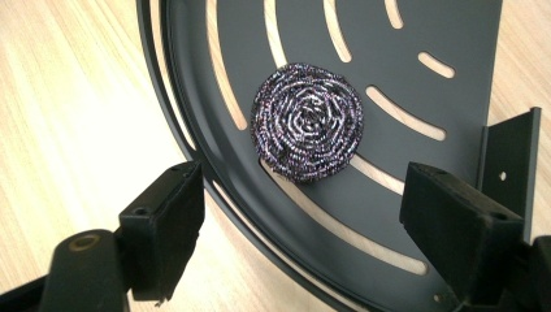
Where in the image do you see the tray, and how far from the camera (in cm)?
(416, 59), 18.1 cm

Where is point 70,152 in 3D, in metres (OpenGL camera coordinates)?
(-0.136, 0.002, -0.187)

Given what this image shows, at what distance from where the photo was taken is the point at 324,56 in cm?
18.5

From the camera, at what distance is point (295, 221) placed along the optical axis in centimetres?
17.2

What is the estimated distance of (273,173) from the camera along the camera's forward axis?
0.177m

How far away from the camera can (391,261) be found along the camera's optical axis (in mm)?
168

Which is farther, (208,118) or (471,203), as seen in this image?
(208,118)

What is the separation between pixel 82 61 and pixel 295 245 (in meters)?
0.190

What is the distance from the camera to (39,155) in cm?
18.8

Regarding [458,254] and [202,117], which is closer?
[458,254]

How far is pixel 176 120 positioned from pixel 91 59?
78 mm

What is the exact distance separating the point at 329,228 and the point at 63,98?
19.8 centimetres

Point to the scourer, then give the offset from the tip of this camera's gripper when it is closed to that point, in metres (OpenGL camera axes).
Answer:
(307, 130), offset (0.007, 0.019, -0.029)

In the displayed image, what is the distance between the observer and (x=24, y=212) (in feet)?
0.602

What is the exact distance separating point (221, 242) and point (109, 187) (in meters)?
0.082

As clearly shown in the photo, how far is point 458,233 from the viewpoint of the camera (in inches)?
2.83

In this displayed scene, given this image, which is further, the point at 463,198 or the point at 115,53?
the point at 115,53

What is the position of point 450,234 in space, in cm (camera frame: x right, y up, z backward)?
(4.7, -2.1, -7.5)

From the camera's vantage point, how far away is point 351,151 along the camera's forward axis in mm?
144
